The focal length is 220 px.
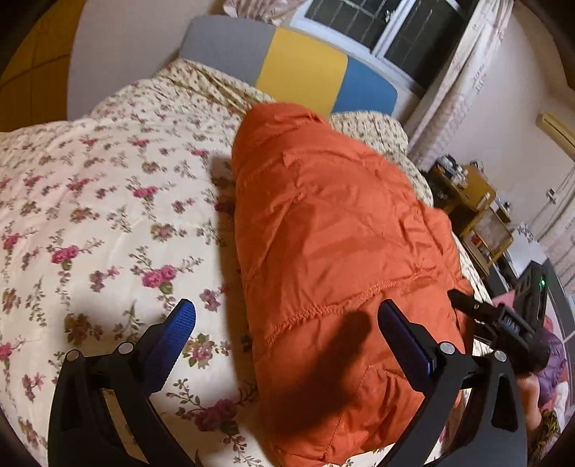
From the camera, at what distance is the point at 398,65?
1.02 m

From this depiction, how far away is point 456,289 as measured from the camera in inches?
7.17

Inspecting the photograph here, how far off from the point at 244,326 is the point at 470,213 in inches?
77.20

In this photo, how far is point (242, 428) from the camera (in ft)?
0.37

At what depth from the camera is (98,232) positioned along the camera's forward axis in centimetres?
15.7

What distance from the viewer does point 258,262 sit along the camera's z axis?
0.491 feet

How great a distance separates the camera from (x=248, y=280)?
0.504 ft

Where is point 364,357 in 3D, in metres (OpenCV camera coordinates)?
(0.040, 0.062, 0.102)

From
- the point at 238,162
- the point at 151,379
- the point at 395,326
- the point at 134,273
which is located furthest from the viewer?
the point at 238,162

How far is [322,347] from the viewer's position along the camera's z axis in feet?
0.35

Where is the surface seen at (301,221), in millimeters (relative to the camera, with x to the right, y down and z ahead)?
(9, -13, 146)

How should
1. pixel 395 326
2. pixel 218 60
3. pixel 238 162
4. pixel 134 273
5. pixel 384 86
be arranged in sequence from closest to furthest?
1. pixel 395 326
2. pixel 134 273
3. pixel 238 162
4. pixel 218 60
5. pixel 384 86

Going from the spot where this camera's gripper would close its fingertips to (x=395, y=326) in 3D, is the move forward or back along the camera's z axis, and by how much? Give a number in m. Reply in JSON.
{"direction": "back", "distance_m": 0.042}

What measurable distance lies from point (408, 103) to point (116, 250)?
1740 millimetres

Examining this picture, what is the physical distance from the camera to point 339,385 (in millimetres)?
95

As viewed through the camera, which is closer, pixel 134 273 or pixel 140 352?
pixel 140 352

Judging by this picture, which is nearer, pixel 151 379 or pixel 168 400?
pixel 151 379

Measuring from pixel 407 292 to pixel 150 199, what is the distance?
0.27m

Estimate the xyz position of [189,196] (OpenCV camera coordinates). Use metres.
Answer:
(-0.118, -0.053, 0.244)

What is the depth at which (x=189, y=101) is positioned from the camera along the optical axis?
68.4cm

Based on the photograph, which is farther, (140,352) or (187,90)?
(187,90)

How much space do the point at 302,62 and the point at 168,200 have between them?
938mm

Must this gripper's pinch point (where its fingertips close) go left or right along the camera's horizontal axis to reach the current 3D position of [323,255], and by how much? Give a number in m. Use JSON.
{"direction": "right", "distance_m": 0.022}

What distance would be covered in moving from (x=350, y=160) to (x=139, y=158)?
27.8 cm

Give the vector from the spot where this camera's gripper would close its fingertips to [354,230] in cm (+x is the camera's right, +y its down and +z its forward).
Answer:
(4.6, -4.2, 1.7)

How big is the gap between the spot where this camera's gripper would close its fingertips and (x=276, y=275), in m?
0.02

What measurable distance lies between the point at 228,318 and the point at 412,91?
1759 mm
